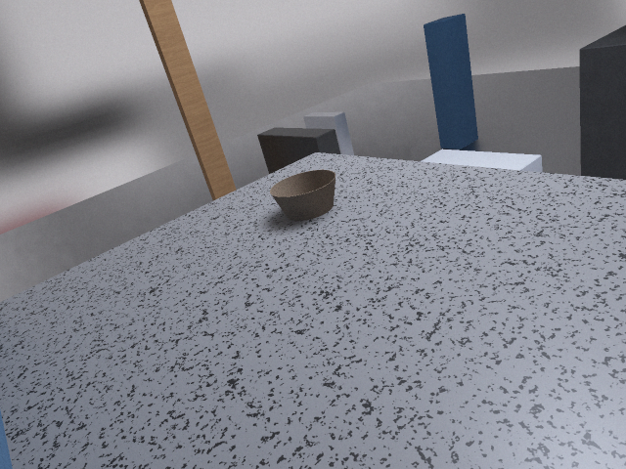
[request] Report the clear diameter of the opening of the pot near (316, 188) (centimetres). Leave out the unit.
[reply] 13.4
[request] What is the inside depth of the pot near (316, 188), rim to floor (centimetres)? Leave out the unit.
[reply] 5.5
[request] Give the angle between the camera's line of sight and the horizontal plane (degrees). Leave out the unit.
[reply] 24
